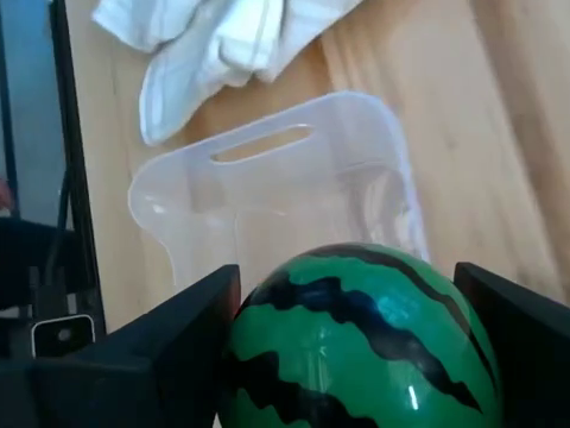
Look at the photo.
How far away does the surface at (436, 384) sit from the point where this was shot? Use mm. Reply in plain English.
62mm.
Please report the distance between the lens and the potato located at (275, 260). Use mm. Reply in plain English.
This image doesn't seem to have a potato in it.
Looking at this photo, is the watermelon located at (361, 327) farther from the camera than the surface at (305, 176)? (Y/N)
N
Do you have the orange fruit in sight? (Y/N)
N
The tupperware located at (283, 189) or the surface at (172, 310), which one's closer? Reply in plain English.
The nearer one is the surface at (172, 310).
